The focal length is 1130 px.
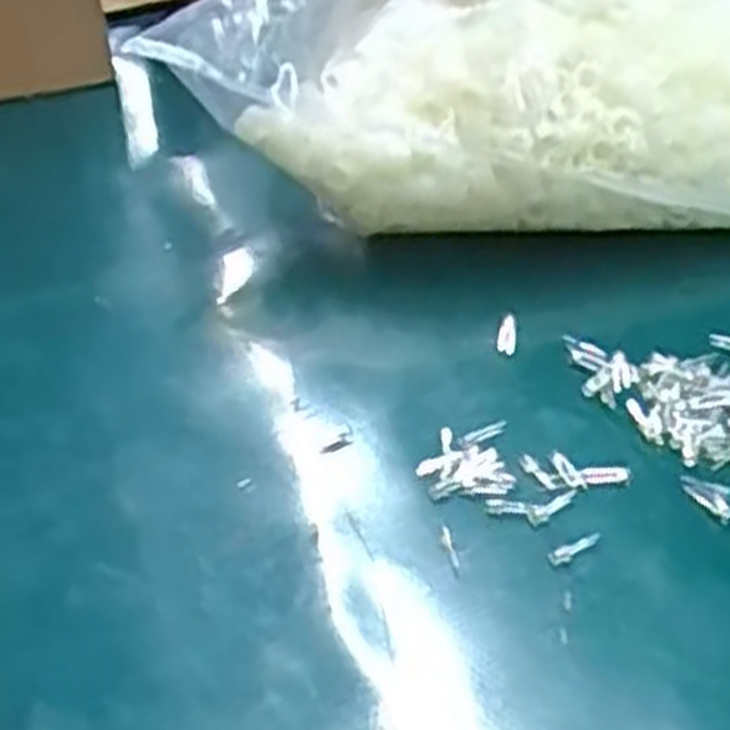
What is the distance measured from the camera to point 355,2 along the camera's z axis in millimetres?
360

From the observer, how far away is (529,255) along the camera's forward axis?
14.07 inches

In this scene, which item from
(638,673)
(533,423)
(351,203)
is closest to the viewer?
(638,673)

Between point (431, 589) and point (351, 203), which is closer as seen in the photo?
point (431, 589)

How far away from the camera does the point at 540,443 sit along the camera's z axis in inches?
11.62

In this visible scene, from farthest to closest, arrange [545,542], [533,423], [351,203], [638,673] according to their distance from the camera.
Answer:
[351,203] > [533,423] > [545,542] > [638,673]

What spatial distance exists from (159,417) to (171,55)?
10.7 cm

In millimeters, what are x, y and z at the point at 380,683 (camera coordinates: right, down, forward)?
(3, 71, 251)

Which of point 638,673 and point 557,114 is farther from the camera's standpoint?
point 557,114

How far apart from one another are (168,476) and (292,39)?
0.14 m

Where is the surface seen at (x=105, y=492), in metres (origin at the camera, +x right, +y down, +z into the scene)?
(-0.066, 0.032, 0.289)

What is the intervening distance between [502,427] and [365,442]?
0.120 ft

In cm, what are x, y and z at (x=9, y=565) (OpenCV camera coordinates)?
(-8.8, 5.0, 28.1)

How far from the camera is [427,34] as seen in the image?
33.5 centimetres

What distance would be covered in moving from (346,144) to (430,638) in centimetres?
14.8

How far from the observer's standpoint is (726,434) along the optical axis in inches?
11.56

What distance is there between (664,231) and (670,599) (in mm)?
131

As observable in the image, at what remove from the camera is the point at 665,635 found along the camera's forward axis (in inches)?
10.01

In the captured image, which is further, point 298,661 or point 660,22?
point 660,22

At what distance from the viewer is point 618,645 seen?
25.4 centimetres

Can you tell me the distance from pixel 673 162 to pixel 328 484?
0.456 ft

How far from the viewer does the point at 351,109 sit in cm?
34.1

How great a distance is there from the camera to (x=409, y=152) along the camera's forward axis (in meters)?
0.33
